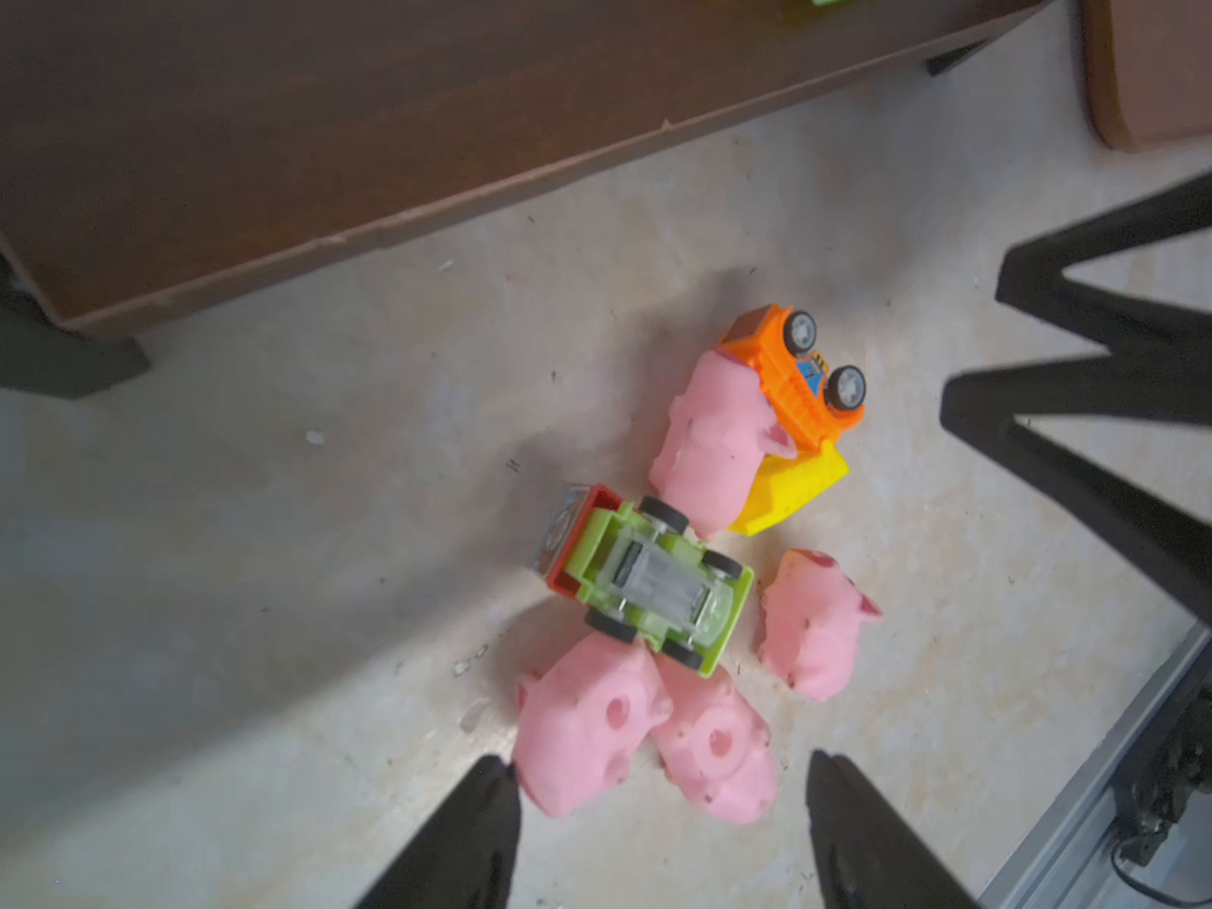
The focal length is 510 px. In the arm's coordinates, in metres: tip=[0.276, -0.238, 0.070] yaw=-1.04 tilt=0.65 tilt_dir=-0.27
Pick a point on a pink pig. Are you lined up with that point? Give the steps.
Pink pig: at (815, 607)
Where the gripper would land if it went straight down: (586, 698)
Error right in the picture ~ 0.075 m
Error up in the picture ~ 0.008 m
Picture right, in the arm's axes = (cos(yaw), sin(yaw)) = (cos(-1.04), sin(-1.04)) = (0.506, -0.862)
Picture up, in the arm's axes = (-sin(yaw), cos(yaw)) = (0.862, 0.506)
Move = error right * picture right + error up * picture up = 0.075 * (0.506, -0.862) + 0.008 * (0.862, 0.506) = (0.045, -0.061) m
Target = tip + move = (0.276, -0.238) + (0.045, -0.061) = (0.321, -0.299) m
Distance to move = sqrt(0.045**2 + (-0.061)**2) = 0.076 m
Lined up (within 0.02 m)? 0.076 >= 0.02, so no
